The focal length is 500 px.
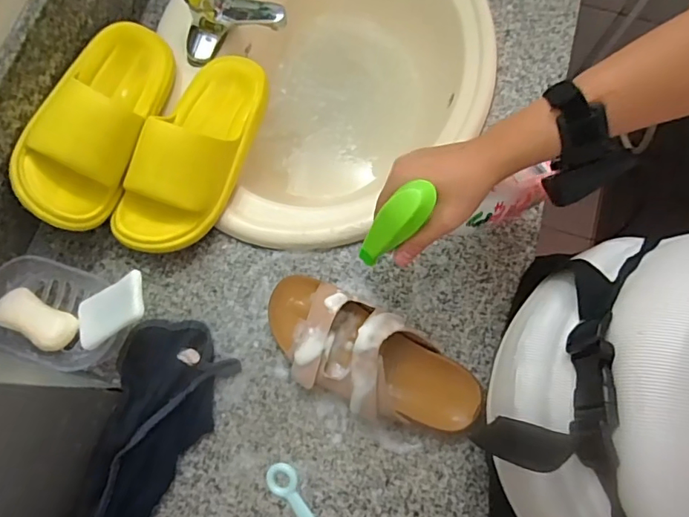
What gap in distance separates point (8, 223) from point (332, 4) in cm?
56.1

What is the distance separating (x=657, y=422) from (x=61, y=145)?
550 mm

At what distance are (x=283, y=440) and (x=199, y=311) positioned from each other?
0.578 feet

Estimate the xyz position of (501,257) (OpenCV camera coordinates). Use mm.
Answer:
(189, -1, 601)

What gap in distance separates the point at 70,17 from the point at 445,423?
2.004 ft

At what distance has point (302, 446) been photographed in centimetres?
54.4

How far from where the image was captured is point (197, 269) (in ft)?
1.973

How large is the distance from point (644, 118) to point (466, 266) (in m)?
0.249

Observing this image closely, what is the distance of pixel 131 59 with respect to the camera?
1.979 feet

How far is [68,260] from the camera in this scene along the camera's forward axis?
1.971 feet

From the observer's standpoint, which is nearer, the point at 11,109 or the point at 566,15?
the point at 11,109

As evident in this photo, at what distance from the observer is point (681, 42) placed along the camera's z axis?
36.7 cm

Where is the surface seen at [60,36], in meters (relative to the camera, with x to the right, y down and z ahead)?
(-0.318, -0.249, 0.562)

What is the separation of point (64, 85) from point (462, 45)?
0.502 m

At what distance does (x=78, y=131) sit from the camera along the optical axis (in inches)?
19.56

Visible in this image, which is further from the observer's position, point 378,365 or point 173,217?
point 173,217

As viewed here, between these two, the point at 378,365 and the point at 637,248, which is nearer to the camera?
the point at 637,248

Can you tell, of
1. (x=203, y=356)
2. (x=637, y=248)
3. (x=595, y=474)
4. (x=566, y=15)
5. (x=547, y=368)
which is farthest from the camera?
(x=566, y=15)

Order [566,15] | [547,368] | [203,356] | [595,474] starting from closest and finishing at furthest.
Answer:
[595,474]
[547,368]
[203,356]
[566,15]

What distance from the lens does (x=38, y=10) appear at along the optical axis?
522 millimetres

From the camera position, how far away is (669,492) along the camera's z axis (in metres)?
0.285

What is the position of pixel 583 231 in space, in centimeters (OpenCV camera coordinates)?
(28.6, -3.2, 59.8)

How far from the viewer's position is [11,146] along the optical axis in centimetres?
53.0
